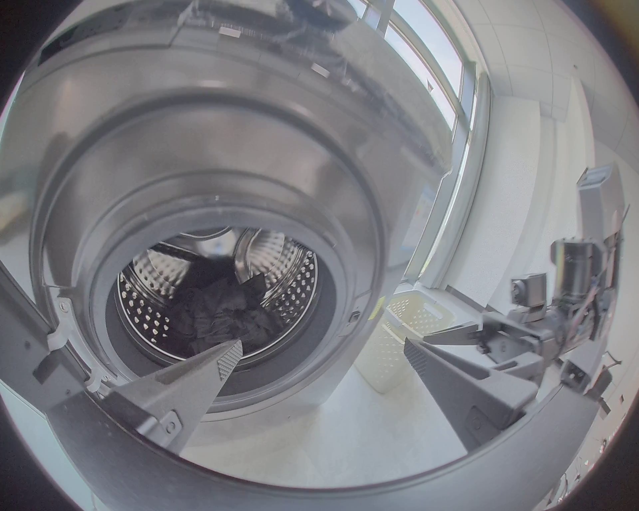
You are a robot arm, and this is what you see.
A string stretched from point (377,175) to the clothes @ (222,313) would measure 34.1 cm.
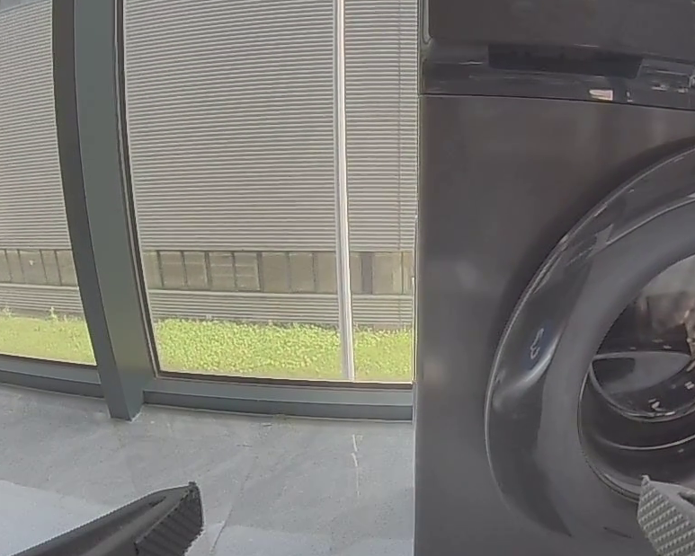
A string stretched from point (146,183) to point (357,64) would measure 57.2 cm.
